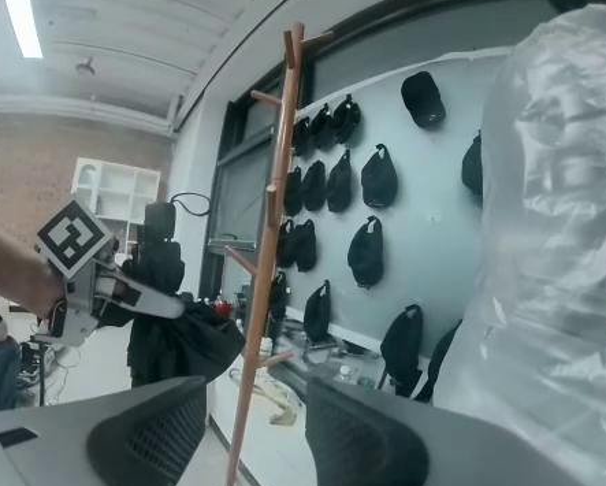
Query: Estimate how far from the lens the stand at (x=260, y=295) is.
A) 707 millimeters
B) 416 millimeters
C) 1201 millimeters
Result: B) 416 millimeters
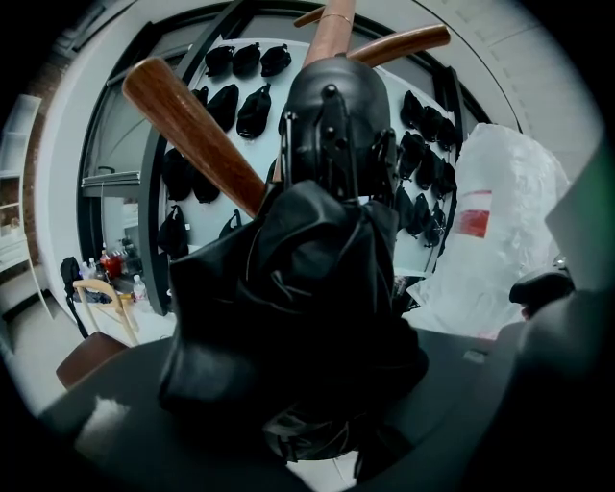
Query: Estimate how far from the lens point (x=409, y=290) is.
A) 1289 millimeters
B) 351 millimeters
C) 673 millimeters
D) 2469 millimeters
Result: B) 351 millimeters
